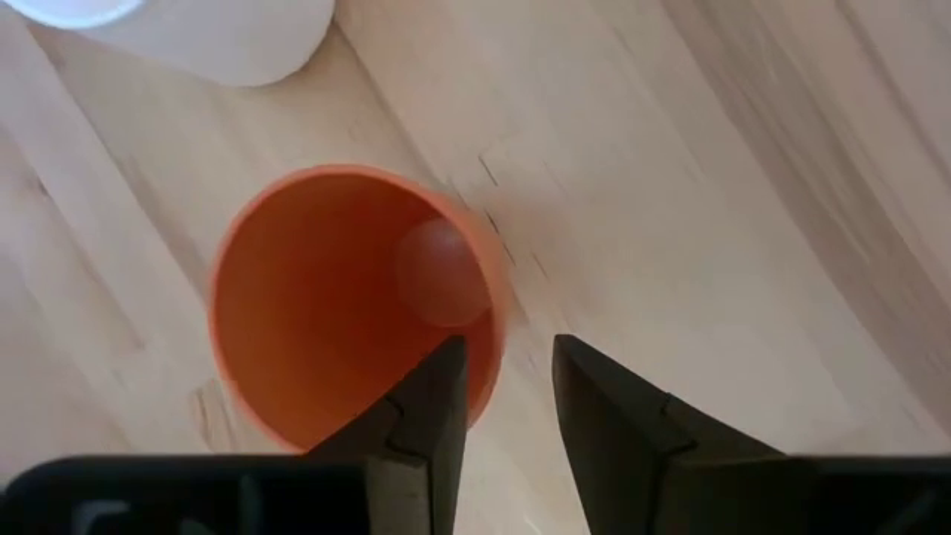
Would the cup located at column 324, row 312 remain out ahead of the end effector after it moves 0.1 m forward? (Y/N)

N.

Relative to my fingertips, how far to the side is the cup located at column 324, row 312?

0.06 m to the left.

